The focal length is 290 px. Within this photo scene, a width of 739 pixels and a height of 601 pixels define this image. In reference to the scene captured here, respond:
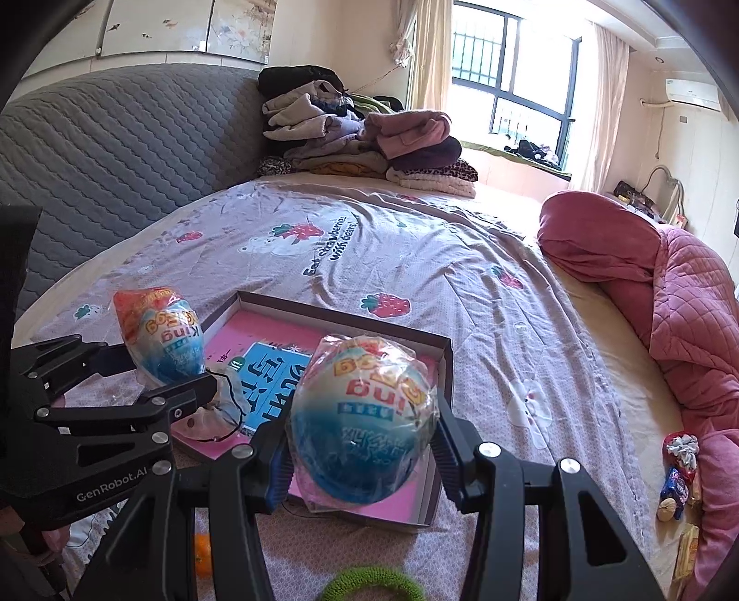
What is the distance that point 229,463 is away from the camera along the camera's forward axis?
6.9 centimetres

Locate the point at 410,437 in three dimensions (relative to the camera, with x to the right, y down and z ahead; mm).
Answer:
(14, 36, 83)

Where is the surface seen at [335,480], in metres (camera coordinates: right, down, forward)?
(-0.010, 0.051, 0.082)

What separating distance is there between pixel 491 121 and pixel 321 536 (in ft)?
11.586

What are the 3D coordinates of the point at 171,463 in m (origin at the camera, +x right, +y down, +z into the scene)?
(-0.061, 0.043, 0.064)

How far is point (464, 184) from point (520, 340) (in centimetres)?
90.9

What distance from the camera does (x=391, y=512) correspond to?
19.8 cm

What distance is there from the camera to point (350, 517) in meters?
0.179

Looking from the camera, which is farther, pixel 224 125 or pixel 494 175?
pixel 494 175

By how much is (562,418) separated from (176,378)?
38.5 centimetres

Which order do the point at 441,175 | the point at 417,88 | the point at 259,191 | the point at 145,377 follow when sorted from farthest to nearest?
the point at 417,88
the point at 441,175
the point at 259,191
the point at 145,377

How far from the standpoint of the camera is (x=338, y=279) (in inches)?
18.36

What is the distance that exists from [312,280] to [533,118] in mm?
3478

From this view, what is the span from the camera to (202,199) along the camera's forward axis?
2.607 feet

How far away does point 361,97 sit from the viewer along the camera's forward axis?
1376mm

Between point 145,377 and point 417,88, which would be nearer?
point 145,377

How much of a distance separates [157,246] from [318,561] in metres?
0.679

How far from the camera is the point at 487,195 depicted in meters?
1.136

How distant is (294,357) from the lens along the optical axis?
329 mm

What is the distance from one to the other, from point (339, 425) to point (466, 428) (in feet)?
0.145

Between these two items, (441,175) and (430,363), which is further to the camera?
(441,175)

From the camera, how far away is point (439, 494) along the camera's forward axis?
7.35 inches

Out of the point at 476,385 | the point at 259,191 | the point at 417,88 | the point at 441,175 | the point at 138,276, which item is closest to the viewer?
the point at 476,385
